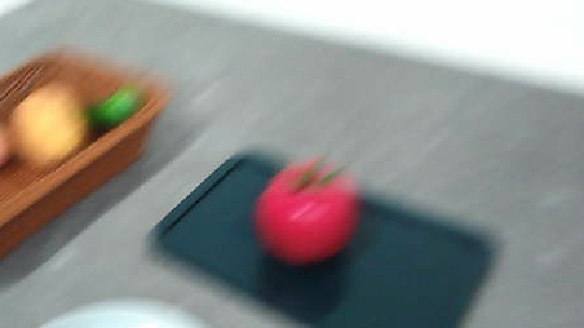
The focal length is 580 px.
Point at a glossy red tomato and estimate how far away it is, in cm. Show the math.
Position in the image: (308, 208)
Edge pixels: (260, 197), (353, 232)
Size in the image = sqrt((353 - 260)^2 + (232 - 197)^2) = 99 px
Physical size: about 7.9 cm
Depth = focal length * physical size / size in the image = 580 * 7.9 / 99 = 46.3 cm
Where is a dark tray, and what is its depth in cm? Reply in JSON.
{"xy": [390, 297], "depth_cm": 46.0}
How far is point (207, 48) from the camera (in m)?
0.796
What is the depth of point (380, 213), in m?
0.532
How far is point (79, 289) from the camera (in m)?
0.496
